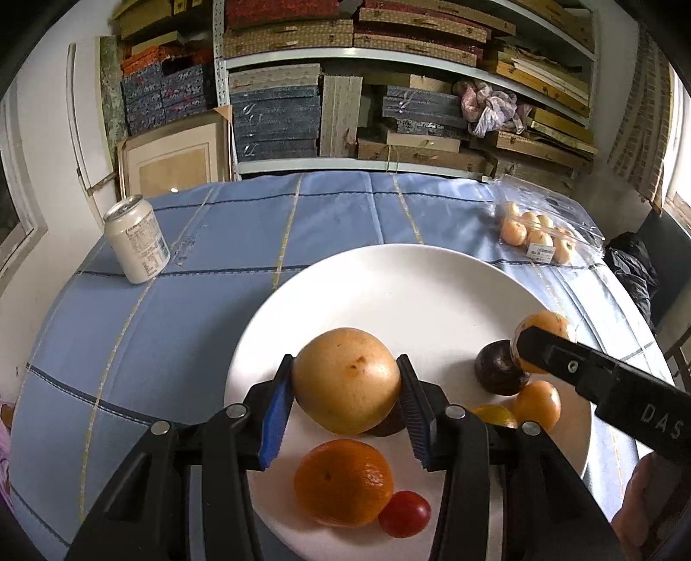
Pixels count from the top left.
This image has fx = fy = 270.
<question>How far is it from the wide white ceramic plate at column 389, row 276 over to the blue checked tabletop at column 194, row 328? No need to be exact. Spell it out.</question>
<answer>eighteen centimetres</answer>
<question>Between the wide white ceramic plate at column 389, row 276 and point column 299, row 235, which is nearer the lens?</question>
<answer>the wide white ceramic plate at column 389, row 276</answer>
<question>Please tell me whether point column 401, row 350 or the bright orange mandarin at column 343, row 481 is farther from the camera.</question>
<answer>point column 401, row 350</answer>
<question>Which of these is closer to the viewer: the blue checked tabletop at column 194, row 328 or the small red cherry tomato at column 405, row 514?</question>
<answer>the small red cherry tomato</answer>
<question>Between point column 299, row 392 and the white drink can at column 137, row 237, which is at greater depth?</question>
<answer>the white drink can at column 137, row 237</answer>
<question>What's the range from the camera to point column 499, row 332? No need to be exact. Spell it out.</question>
<answer>twenty centimetres</answer>
